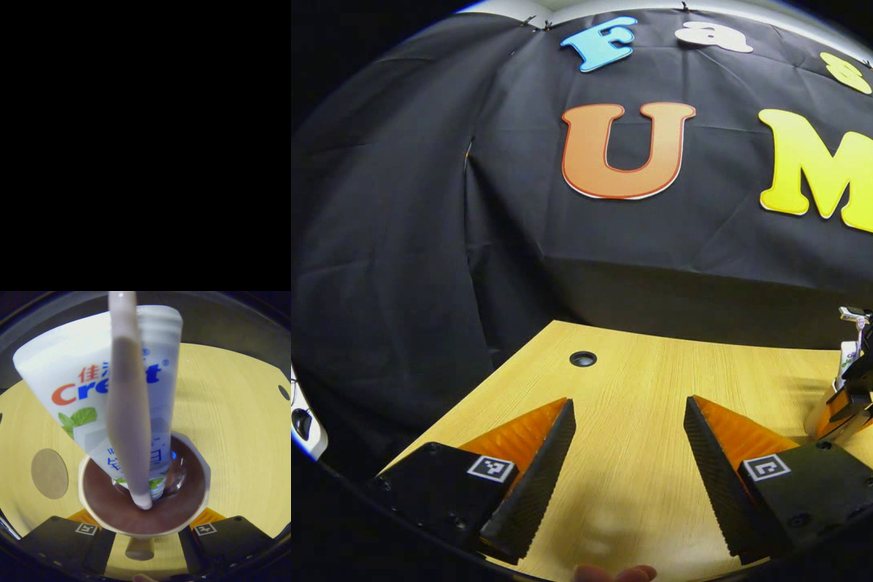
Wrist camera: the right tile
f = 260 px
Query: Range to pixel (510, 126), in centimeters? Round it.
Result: 48
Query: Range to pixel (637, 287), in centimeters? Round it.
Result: 53
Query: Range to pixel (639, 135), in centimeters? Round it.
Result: 41
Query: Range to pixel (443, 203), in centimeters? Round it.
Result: 51
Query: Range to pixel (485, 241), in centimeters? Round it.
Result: 60
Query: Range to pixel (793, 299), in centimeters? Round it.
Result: 41
